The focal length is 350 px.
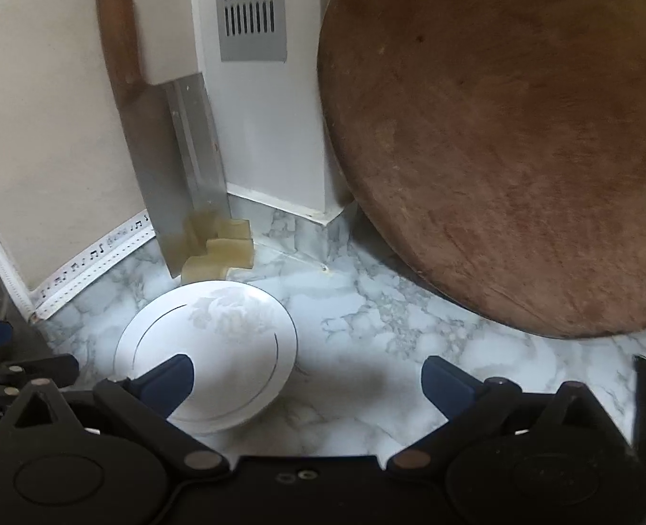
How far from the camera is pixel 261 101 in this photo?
11.86 inches

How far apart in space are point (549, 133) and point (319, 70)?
6.74 inches

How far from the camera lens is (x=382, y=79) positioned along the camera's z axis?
22.4 centimetres

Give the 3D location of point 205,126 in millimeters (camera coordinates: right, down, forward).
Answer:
(-116, -136, 321)

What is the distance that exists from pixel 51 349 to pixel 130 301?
9.9 centimetres

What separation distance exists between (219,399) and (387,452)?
0.429ft

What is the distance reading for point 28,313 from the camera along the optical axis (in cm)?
23.5

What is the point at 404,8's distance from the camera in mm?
182

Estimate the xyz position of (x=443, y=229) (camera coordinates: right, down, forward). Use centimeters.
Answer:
(9.8, -2.8, 27.8)

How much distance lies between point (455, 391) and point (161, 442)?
9.0cm

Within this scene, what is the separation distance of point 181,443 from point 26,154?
271 mm

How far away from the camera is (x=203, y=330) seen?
0.984 feet

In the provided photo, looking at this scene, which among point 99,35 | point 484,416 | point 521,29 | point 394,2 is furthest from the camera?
point 99,35

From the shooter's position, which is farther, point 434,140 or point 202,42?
point 202,42

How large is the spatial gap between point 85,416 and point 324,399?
20.2 cm

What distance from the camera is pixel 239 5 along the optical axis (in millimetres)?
248

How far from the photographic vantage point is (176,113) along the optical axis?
0.289 meters

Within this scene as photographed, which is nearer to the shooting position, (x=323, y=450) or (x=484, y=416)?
(x=484, y=416)

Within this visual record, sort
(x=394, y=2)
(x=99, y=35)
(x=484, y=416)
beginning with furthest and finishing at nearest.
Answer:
(x=99, y=35), (x=394, y=2), (x=484, y=416)

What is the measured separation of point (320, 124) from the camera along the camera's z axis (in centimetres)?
28.6

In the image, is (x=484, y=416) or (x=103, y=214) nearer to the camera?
(x=484, y=416)

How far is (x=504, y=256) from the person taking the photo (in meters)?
0.263

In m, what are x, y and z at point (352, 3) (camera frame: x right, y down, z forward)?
(0.022, -0.177, 0.194)
